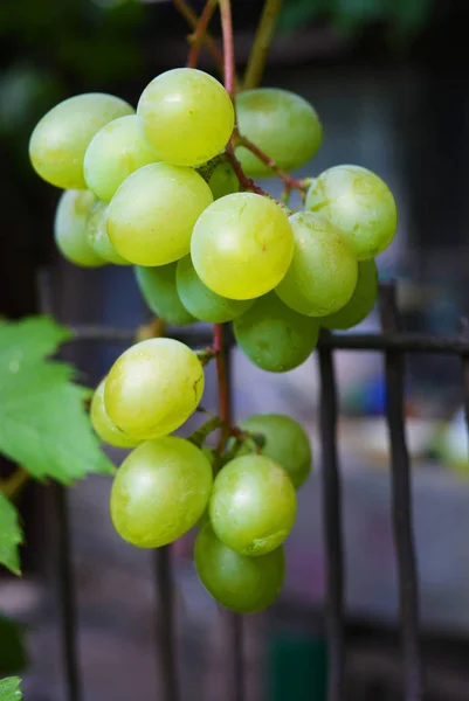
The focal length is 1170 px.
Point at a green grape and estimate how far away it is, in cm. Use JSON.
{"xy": [160, 492], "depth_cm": 24.7}
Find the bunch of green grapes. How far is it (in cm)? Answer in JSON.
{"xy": [212, 278], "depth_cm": 23.5}
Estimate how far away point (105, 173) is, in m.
0.258
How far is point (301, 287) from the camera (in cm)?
24.4
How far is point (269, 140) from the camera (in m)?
0.279
